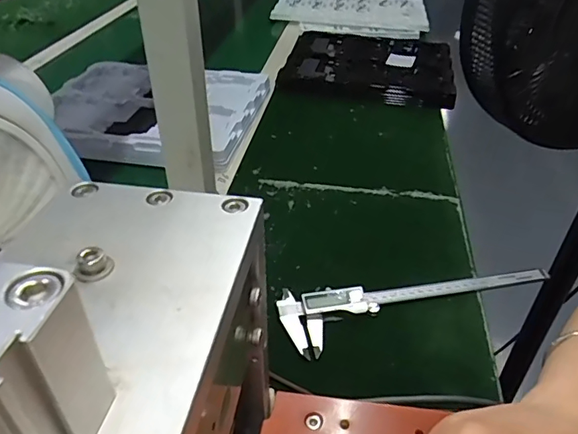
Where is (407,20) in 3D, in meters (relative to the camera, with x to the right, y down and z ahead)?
(0.290, -0.482, 1.176)

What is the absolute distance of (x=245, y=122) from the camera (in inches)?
28.54

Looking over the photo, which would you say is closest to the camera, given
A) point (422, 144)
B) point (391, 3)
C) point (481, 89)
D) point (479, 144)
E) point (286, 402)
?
point (286, 402)

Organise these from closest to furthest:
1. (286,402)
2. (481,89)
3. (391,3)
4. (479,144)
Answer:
(286,402) → (481,89) → (479,144) → (391,3)

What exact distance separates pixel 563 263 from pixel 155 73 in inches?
25.67

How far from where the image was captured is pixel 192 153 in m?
0.50

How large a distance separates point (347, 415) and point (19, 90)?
310 millimetres

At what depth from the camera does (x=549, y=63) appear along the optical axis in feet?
1.81

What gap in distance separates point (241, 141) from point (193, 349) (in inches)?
22.85

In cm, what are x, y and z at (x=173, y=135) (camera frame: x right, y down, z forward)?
(-11.3, -8.0, 48.9)

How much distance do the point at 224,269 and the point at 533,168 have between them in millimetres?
824

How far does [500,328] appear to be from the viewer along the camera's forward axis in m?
0.85

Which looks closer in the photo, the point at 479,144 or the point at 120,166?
the point at 120,166

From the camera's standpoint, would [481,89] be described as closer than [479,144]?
Yes

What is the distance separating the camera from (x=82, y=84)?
822 mm

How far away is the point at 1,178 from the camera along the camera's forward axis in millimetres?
338

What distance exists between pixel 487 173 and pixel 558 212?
17.0 centimetres

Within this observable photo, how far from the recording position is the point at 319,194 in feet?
2.02

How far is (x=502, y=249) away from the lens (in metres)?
1.01

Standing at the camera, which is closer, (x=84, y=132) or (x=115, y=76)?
(x=84, y=132)

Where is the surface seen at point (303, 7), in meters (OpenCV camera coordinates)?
(0.036, -0.519, 1.203)

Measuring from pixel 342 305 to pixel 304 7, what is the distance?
3.138ft

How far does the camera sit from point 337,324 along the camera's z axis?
0.45 m
